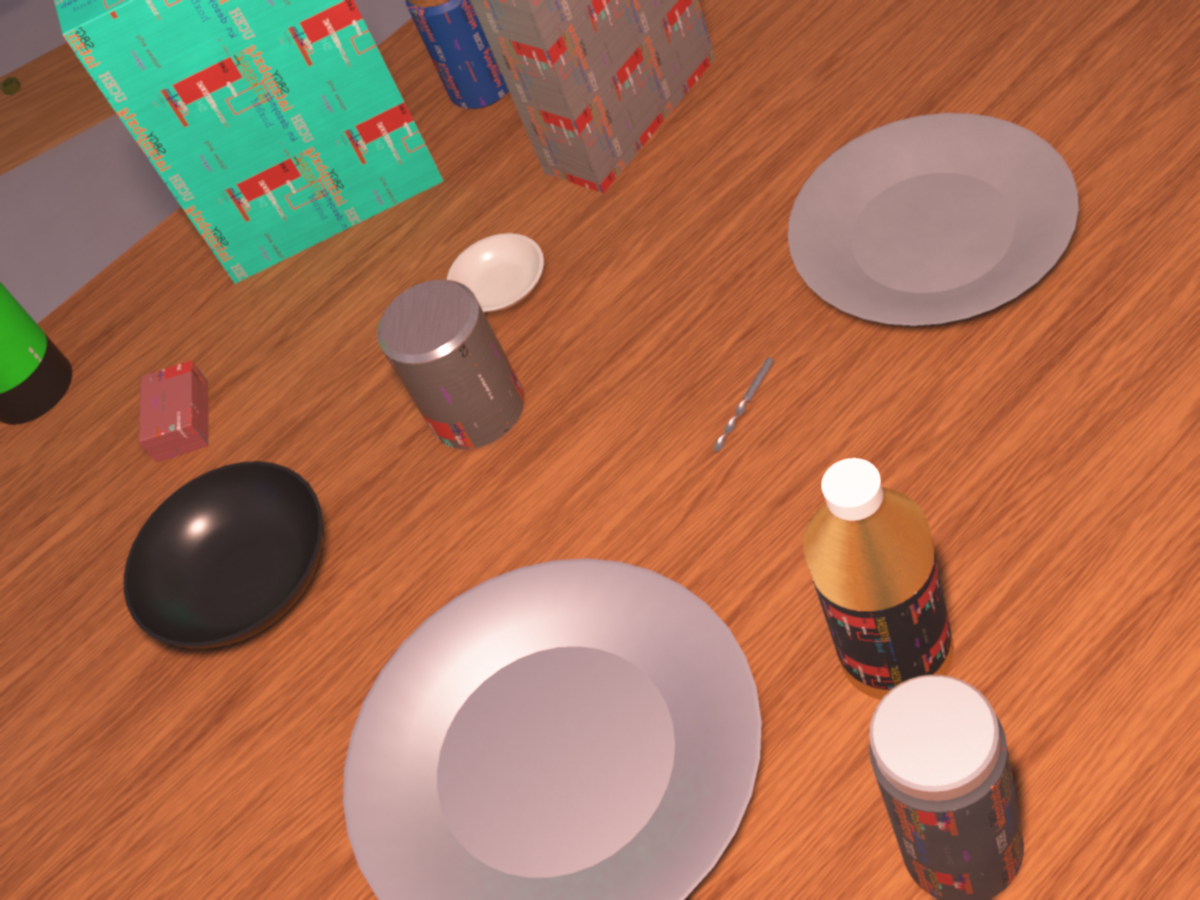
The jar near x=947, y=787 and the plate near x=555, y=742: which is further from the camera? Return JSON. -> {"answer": "plate"}
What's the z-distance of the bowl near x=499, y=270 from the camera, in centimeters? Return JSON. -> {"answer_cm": 124}
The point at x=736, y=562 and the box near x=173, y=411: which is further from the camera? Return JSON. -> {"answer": "box near x=173, y=411"}
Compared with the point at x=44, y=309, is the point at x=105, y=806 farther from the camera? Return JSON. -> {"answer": false}
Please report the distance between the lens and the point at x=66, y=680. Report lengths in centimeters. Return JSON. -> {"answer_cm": 112}
